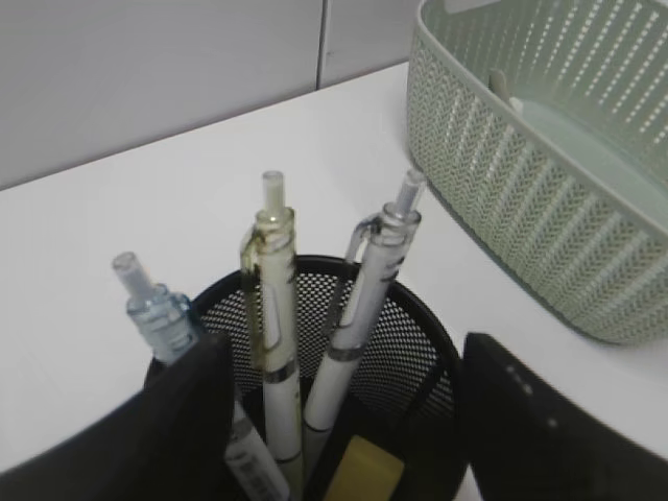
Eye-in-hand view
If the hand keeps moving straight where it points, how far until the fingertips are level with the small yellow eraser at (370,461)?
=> 3.9 centimetres.
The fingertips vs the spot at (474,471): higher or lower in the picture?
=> Higher.
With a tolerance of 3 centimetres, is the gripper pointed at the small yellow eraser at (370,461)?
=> No.
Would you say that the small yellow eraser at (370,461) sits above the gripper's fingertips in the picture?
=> No.
